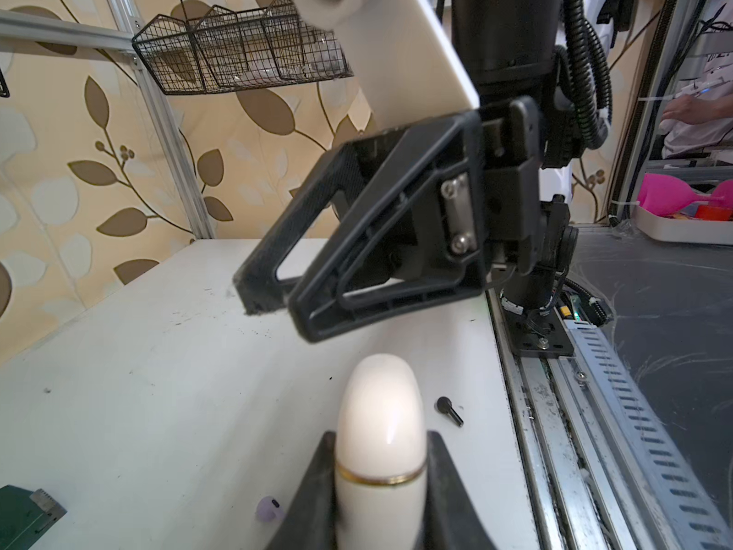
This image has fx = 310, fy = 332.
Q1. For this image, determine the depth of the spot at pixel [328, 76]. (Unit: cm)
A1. Around 53.0cm.

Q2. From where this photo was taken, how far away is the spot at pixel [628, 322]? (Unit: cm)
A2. Around 37.6cm.

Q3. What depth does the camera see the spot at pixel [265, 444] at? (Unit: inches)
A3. Around 12.1in.

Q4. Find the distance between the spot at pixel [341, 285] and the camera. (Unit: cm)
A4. Around 9.9cm.

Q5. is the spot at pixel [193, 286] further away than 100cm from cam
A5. No.

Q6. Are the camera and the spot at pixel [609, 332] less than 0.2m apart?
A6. No.

